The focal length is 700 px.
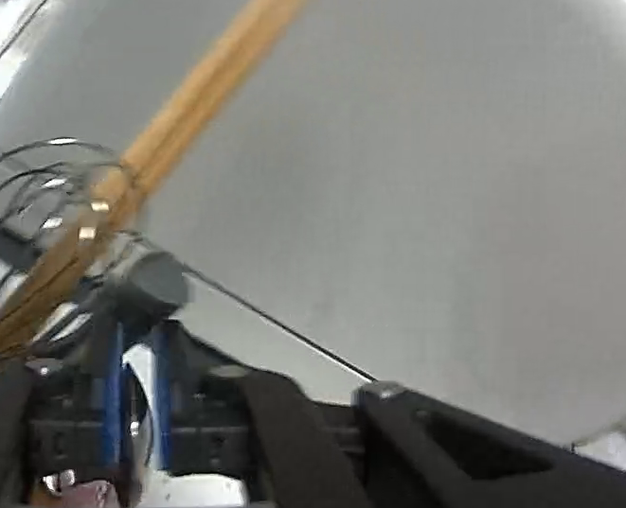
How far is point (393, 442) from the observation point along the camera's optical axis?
0.082 m

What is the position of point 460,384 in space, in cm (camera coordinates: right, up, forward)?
(8.1, -7.0, 37.2)

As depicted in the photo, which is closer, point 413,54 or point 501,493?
point 501,493

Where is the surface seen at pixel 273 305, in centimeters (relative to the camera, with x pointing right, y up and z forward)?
(-1.8, -2.4, 33.4)

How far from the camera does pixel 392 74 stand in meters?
0.230

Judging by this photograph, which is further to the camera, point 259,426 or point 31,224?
point 31,224

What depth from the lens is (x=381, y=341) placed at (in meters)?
0.348

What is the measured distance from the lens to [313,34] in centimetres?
22.1

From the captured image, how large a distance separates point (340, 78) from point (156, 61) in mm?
64

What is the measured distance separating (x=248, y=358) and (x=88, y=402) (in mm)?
276

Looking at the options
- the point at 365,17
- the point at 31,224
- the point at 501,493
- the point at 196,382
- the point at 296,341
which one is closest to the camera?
the point at 501,493

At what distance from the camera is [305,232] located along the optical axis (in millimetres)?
293

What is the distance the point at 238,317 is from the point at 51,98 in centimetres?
14.3

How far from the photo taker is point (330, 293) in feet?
1.062

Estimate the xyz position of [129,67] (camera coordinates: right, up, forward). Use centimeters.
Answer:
(-6.4, 6.6, 23.9)

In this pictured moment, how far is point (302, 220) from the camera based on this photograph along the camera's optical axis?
288 millimetres

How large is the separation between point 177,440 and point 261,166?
0.182 m

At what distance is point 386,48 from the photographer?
0.730 feet

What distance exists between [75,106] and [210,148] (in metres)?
0.055

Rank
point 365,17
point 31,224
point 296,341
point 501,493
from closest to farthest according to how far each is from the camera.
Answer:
point 501,493 < point 365,17 < point 31,224 < point 296,341

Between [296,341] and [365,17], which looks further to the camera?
[296,341]

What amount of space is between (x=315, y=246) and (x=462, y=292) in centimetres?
7.1

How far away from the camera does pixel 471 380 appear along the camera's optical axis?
0.368 meters
